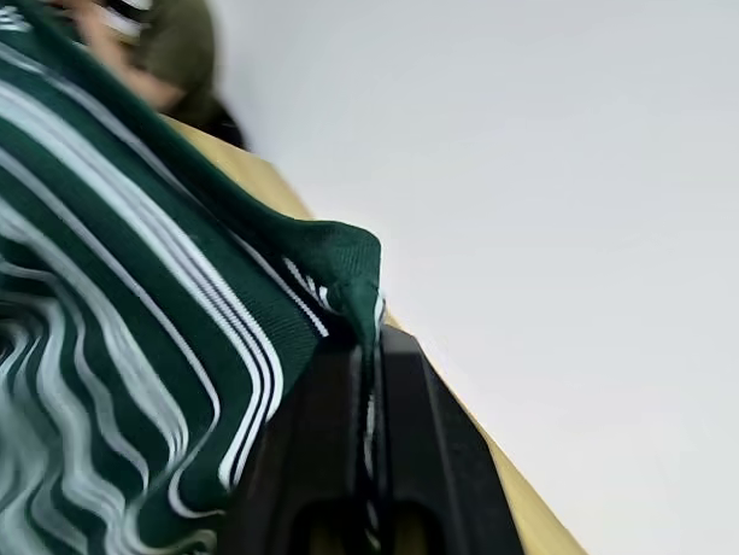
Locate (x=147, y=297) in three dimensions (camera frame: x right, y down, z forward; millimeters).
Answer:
(-68, 6, 113)

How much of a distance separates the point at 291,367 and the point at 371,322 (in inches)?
1.36

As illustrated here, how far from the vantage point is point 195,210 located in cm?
10.8

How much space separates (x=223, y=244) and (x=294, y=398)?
2.29 inches

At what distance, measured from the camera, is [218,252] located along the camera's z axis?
0.105 m

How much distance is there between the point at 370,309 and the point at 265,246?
3.9cm

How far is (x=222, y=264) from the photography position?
10.4 cm

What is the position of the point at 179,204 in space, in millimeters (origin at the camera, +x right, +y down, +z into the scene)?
(-56, -21, 110)

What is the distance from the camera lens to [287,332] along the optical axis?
0.328ft

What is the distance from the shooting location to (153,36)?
3.080 ft

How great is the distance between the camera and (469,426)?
0.063 metres

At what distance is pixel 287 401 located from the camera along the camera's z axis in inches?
2.58

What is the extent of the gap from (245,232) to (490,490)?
86 millimetres

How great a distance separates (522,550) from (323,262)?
0.070 meters

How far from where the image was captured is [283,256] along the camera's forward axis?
10.1cm

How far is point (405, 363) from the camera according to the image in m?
0.070

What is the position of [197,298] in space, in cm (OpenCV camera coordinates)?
(-4.9, 0.6, 10.5)
